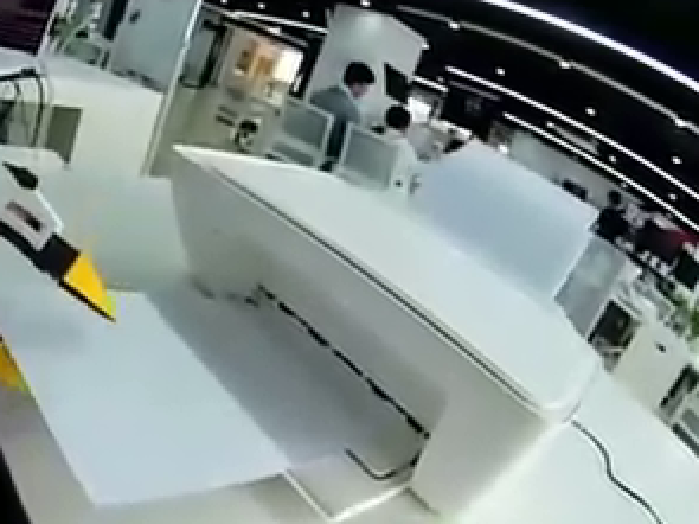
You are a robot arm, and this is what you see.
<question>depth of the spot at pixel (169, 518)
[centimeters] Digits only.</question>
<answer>25.1</answer>
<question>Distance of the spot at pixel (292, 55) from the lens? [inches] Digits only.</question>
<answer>198.1</answer>
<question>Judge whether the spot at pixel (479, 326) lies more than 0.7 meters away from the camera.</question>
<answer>No</answer>
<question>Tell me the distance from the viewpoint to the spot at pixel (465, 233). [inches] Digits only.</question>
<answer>24.0</answer>
